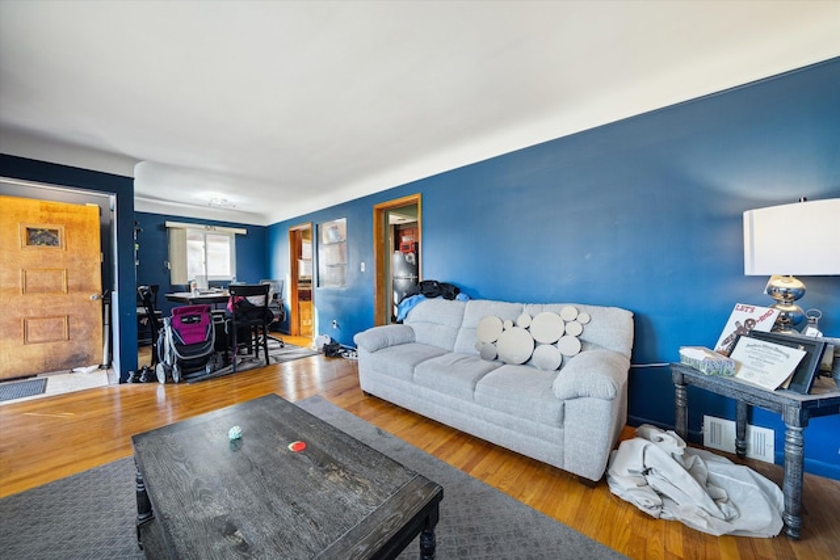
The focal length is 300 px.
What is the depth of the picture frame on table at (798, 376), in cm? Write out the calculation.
Opposite edges: (750, 331), (809, 393)
Actual span ~ 39.4 cm
Span in pixels = sqrt((809 - 750)**2 + (393 - 331)**2) = 86 px
Depth = focal length * actual span / span in pixels = 300 * 39.4 / 86 = 137.4 cm
